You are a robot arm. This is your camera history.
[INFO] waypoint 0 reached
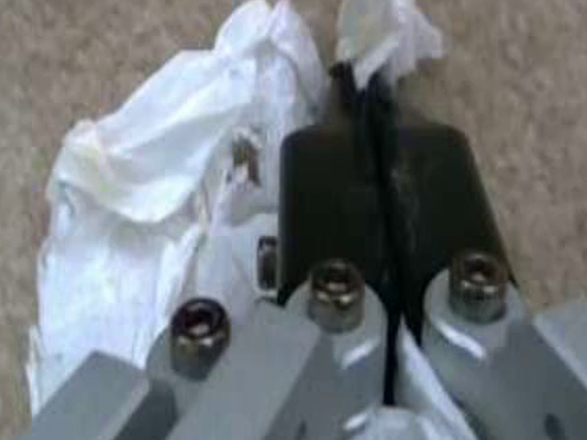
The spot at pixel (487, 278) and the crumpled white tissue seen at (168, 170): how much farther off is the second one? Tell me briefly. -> Estimated 1.2 in.
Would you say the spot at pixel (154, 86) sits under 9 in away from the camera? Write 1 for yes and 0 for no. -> 1
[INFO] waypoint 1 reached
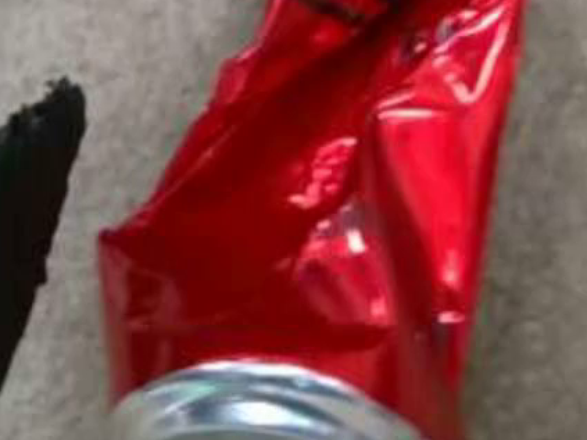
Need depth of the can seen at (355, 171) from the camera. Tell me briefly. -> Roughly 4.5 in.
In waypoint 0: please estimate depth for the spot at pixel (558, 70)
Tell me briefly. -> Around 4.7 in.
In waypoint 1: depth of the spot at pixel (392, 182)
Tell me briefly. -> 4.6 in, roughly.
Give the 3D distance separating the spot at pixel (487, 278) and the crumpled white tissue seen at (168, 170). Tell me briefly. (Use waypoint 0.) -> Looks like 2.3 in.
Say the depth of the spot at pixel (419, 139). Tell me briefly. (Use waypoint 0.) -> Maybe 4.4 in.
